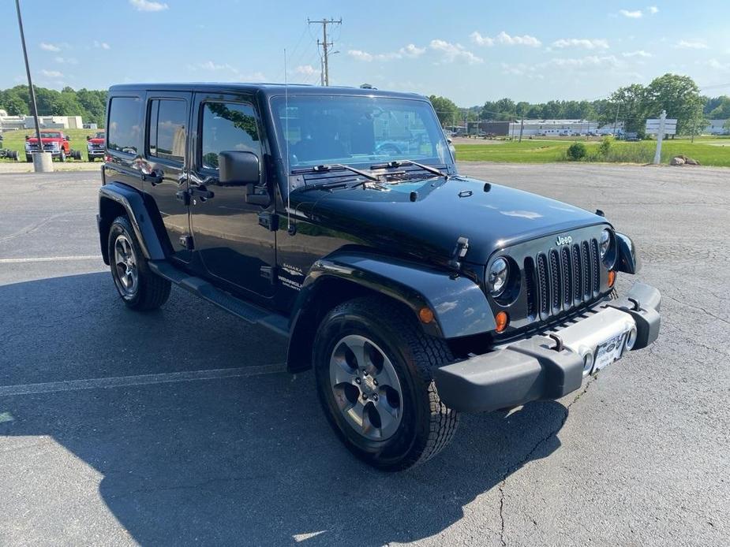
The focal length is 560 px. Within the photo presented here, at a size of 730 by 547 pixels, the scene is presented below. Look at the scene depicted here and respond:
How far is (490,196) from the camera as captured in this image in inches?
139

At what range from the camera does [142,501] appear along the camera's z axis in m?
2.73

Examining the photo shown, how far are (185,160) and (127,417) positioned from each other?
1968 mm

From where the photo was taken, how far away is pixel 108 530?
253 cm

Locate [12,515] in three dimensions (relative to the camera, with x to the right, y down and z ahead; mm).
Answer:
(-1663, 1140, 2629)

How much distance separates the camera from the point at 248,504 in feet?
8.90

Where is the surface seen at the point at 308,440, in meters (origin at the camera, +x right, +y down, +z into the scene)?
(-0.33, 0.97, 3.26)

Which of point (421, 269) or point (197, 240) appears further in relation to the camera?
point (197, 240)

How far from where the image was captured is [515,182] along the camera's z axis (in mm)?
17156

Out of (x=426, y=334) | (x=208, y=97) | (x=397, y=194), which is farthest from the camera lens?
(x=208, y=97)

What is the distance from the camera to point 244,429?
3.37 metres

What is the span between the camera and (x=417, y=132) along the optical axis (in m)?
4.34

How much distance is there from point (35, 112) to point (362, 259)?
2557cm

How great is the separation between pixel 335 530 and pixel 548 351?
1.28 m

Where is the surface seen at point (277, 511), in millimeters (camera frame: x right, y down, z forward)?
(-418, 1140, 2664)

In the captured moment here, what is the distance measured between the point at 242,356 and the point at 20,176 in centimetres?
1952

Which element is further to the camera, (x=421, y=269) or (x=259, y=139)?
(x=259, y=139)

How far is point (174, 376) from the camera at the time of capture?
4.09 metres

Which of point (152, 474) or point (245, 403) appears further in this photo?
point (245, 403)

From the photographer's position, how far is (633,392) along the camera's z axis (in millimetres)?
3816

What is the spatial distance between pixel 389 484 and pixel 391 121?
2.56 m

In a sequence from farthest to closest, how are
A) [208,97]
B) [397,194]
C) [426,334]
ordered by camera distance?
[208,97]
[397,194]
[426,334]

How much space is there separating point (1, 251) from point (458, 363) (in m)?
7.85
